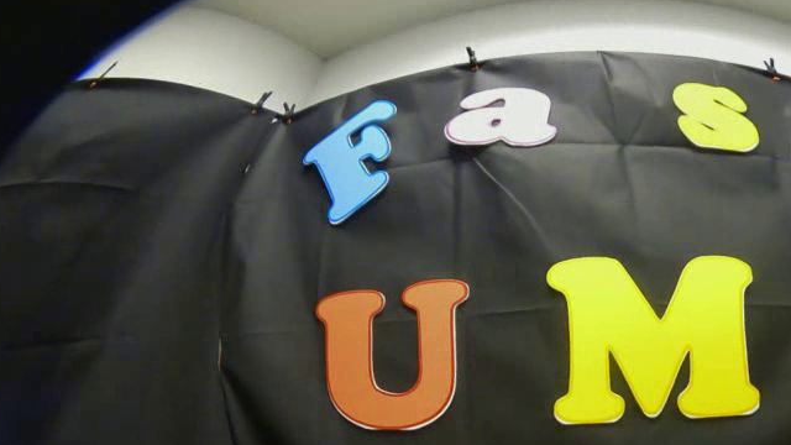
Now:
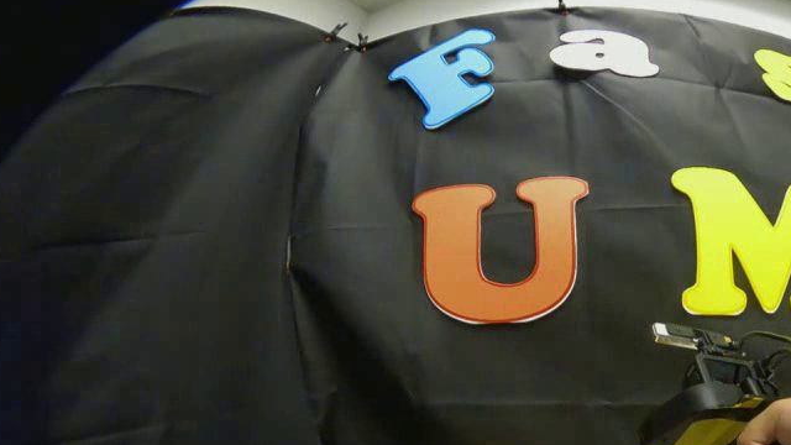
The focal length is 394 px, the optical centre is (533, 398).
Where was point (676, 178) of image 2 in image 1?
[552, 275]
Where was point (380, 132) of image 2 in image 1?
[293, 226]
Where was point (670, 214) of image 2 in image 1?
[545, 316]
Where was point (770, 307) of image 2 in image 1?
[653, 410]
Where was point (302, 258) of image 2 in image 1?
[230, 359]
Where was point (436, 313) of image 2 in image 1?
[339, 418]
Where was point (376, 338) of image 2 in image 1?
[293, 435]
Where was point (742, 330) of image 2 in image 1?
[621, 436]
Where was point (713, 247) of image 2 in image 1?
[588, 351]
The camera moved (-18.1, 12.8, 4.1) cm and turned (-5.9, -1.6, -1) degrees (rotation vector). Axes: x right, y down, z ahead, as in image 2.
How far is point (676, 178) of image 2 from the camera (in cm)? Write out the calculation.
Same point in image 1: (552, 275)
Lens distortion: too large to triangulate
Depth: about 52.6 cm
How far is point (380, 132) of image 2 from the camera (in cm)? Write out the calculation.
Same point in image 1: (293, 226)
Lens distortion: too large to triangulate
Depth: about 60.9 cm
